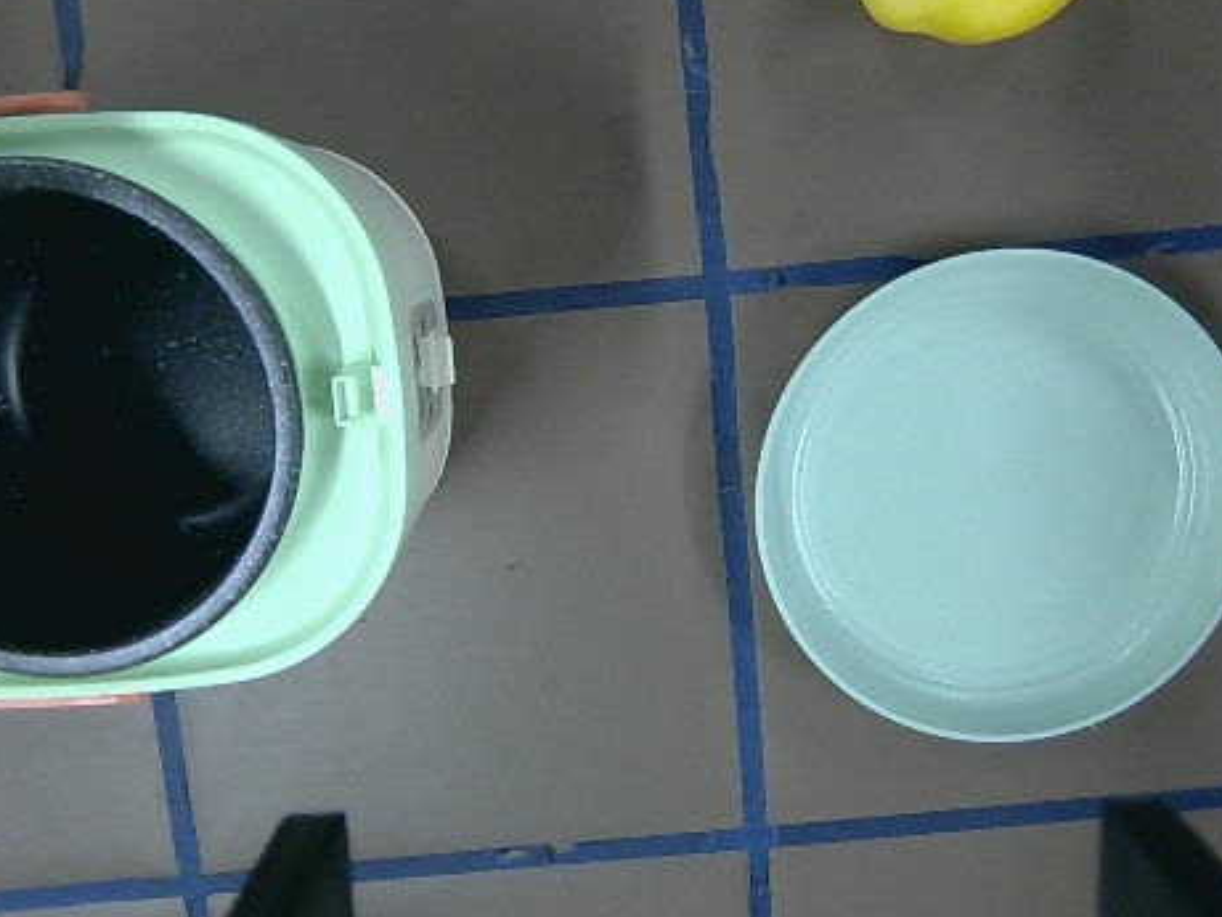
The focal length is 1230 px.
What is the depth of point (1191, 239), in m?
0.499
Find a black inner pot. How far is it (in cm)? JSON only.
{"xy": [41, 412], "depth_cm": 44.0}
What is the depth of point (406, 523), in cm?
35.5
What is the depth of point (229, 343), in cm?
44.5
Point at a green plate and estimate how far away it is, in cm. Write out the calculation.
Pixel: (1011, 478)
Endpoints: (1007, 250), (1007, 738)
Size in pixels = 738 - 250 = 488 px
Actual size ≈ 20.1 cm
Distance from the camera = focal length · actual size / size in pixels = 1230 · 20.1 / 488 = 50.7 cm
